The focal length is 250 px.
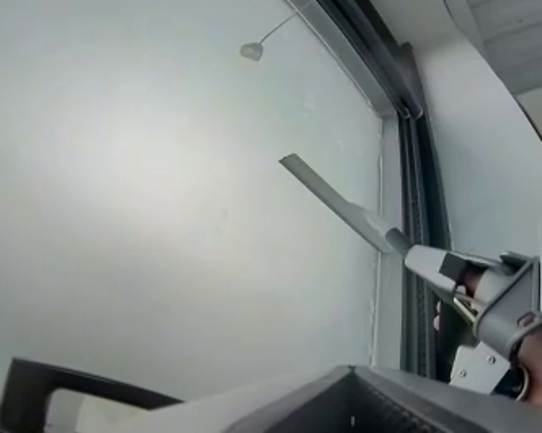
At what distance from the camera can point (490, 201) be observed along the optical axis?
0.344 meters

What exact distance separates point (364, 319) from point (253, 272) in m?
0.196

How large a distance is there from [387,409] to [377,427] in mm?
13

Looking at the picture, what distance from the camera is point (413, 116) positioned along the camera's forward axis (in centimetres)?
55.5

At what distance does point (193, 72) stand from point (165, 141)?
0.097m

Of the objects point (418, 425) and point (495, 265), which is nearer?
point (418, 425)

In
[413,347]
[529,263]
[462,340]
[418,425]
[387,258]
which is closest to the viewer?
[418,425]

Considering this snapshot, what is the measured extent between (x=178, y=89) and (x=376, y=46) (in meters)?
0.447

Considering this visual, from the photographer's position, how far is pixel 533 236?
0.819ft

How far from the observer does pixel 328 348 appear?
0.857 ft

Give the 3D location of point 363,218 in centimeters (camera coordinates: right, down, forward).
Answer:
(11.4, 0.0, 29.7)

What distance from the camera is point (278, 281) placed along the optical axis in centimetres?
25.1

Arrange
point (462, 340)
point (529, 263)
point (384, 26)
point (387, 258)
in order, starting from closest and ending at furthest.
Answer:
point (529, 263)
point (462, 340)
point (387, 258)
point (384, 26)

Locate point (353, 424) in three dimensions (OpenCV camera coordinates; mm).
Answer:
(30, 92, 82)

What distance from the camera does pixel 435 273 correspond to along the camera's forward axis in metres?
0.151

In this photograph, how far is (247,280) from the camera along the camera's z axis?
231 millimetres

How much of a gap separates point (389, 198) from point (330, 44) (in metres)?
0.374

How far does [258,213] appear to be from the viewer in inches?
10.45

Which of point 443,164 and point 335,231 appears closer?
point 335,231

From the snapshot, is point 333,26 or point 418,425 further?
point 333,26

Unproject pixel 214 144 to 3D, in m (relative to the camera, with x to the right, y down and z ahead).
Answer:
(-0.057, -0.071, 0.257)

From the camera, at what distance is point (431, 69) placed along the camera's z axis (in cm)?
73.3

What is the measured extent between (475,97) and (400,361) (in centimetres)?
70.3
